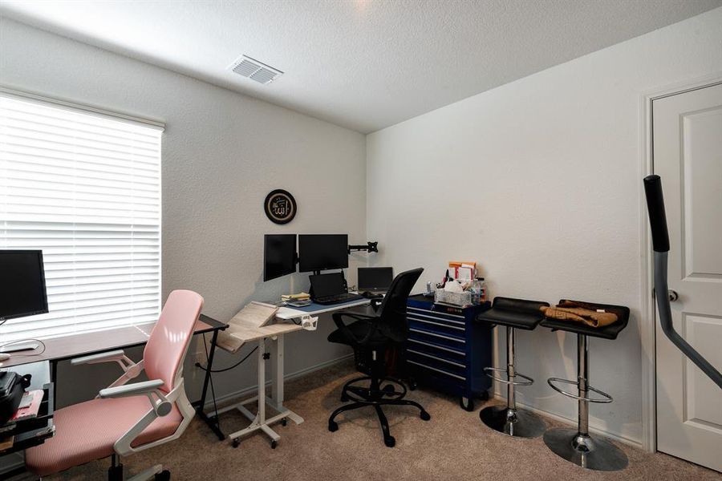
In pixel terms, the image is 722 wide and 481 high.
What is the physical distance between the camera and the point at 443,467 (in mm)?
2070

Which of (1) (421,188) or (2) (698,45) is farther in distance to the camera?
(1) (421,188)

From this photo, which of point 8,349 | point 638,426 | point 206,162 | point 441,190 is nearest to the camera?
point 8,349

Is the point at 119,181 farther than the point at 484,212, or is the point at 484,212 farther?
the point at 484,212

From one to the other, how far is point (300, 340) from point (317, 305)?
28.5 inches

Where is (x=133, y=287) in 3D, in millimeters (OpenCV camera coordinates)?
(-1666, 344, 2500)

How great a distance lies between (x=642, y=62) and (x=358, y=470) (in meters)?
3.18

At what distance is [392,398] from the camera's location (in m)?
2.92

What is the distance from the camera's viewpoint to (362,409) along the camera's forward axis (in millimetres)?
2758

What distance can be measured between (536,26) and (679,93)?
974mm

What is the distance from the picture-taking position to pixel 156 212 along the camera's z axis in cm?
261

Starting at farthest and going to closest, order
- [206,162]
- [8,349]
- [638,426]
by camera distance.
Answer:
[206,162], [638,426], [8,349]

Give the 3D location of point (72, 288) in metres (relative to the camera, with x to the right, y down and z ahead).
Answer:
(-1.90, 0.31, 2.25)

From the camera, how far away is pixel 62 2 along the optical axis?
191 cm

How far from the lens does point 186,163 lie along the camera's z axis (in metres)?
2.73

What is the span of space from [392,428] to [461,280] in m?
1.29

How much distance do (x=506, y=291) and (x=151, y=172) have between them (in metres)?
3.01

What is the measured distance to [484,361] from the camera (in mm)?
2889

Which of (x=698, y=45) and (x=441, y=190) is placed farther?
(x=441, y=190)

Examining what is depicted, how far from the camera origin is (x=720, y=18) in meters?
1.99

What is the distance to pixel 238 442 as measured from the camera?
90.8 inches

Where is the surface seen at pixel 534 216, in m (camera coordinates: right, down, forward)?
(1.40, -0.19, 2.76)

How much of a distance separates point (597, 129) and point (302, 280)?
281cm
